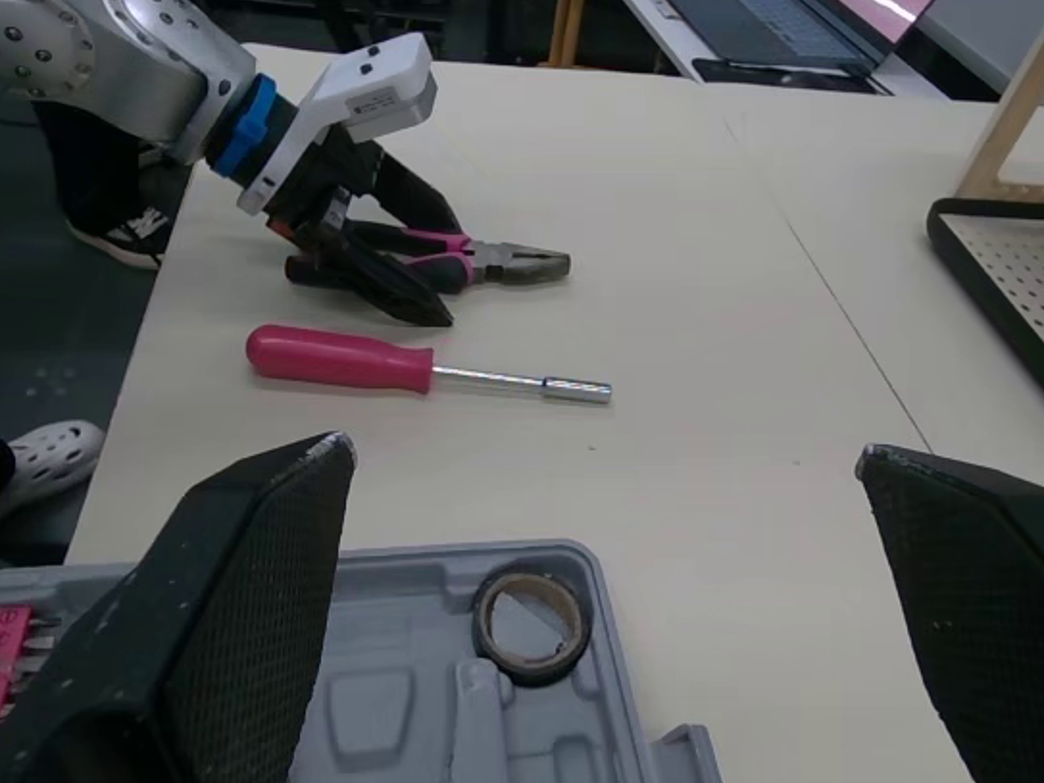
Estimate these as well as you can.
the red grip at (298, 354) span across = 2 centimetres
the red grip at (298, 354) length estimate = 8 centimetres
